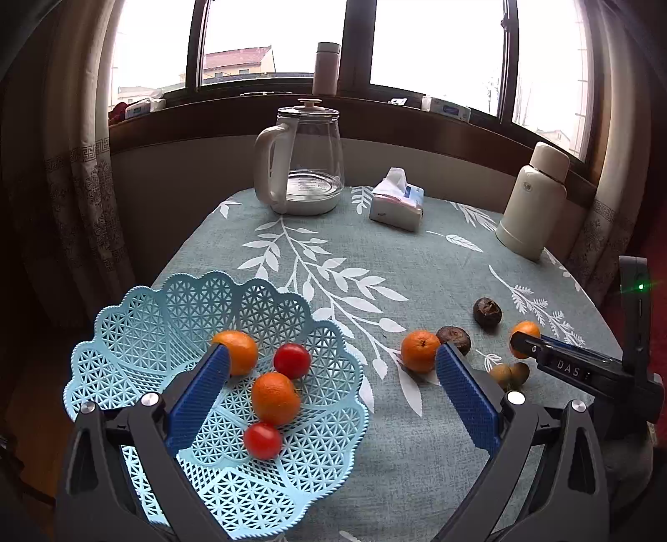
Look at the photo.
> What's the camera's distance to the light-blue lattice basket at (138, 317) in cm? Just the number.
17.7
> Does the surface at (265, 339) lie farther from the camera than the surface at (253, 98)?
No.
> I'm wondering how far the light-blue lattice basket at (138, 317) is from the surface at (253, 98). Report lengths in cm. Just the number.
62.7
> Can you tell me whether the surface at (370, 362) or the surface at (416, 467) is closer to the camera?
surface at (416, 467)
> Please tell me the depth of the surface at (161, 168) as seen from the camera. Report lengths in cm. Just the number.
64.6
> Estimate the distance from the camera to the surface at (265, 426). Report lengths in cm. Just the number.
14.9
